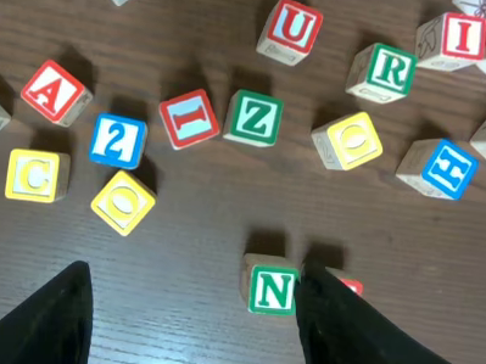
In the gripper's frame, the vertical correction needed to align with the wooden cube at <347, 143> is 3.7 cm down.
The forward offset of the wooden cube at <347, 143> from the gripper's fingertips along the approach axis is 15.6 cm.
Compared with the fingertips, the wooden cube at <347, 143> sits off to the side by 10.0 cm right.
